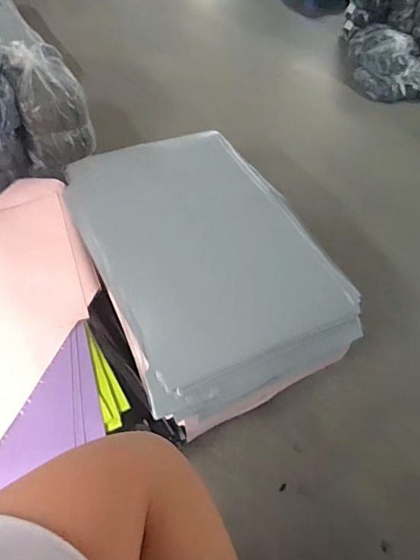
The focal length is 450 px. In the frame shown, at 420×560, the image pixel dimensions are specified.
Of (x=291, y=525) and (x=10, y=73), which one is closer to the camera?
(x=291, y=525)

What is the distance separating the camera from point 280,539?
49.27 inches

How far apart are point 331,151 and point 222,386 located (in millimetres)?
1352

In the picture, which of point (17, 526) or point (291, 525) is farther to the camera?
point (291, 525)

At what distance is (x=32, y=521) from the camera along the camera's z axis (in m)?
0.171

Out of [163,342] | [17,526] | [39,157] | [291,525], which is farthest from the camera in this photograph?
[39,157]

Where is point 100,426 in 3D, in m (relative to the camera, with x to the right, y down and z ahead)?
(-0.269, 0.358, 1.108)

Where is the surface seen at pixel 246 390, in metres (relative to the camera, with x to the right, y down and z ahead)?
(0.100, 0.302, 1.239)

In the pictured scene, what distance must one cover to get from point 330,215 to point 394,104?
1059 millimetres

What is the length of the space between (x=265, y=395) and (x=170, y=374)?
377 millimetres

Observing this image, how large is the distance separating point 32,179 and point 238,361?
1.024 m

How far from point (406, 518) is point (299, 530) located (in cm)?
39.1

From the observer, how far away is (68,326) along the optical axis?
1270mm

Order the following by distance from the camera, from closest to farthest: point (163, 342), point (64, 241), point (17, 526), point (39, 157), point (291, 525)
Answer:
point (17, 526) → point (163, 342) → point (291, 525) → point (64, 241) → point (39, 157)

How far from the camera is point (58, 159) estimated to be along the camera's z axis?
162.8 centimetres

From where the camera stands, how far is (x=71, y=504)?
179 mm

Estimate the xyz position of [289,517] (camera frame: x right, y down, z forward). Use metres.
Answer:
(0.223, 0.669, 1.286)

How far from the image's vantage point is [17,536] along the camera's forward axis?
0.163 m

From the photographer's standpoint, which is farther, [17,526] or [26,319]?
[26,319]

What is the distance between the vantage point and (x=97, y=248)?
1.374 meters

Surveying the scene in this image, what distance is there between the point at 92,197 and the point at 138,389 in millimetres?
648

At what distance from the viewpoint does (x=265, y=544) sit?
1.243 metres

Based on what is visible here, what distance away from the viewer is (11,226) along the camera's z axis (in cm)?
149.7
